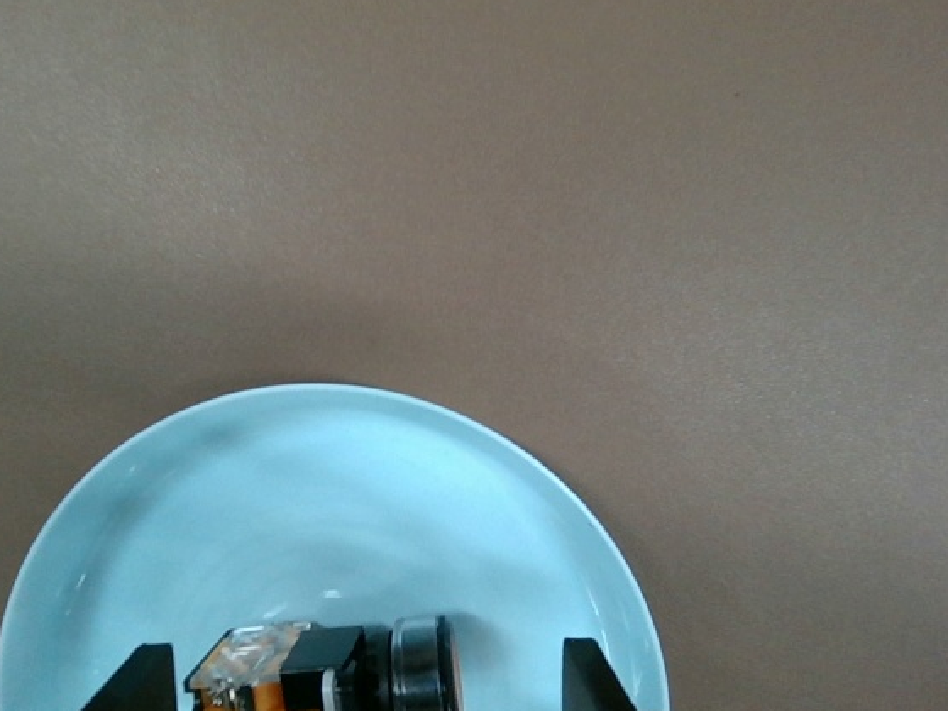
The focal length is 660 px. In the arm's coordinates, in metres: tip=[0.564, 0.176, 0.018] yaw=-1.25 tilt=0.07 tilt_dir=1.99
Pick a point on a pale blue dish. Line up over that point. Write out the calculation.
Pale blue dish: pixel (329, 503)
Going straight down, the gripper lands at: (381, 629)
Error right in the image ≈ -0.016 m
Error up in the image ≈ 0.033 m
Image right, in the arm's axes = (cos(yaw), sin(yaw)) = (cos(-1.25), sin(-1.25)) = (0.315, -0.949)
Image up, in the arm's axes = (-sin(yaw), cos(yaw)) = (0.949, 0.315)
Move = error right × image right + error up × image up = -0.016 × (0.315, -0.949) + 0.033 × (0.949, 0.315) = (0.026, 0.026) m
Goal = tip + move = (0.564, 0.176) + (0.026, 0.026) = (0.590, 0.202) m
Length of the move = √(0.026² + 0.026²) = 0.037 m
Lined up already (within 0.02 m)? 0.037 ≥ 0.02, so no
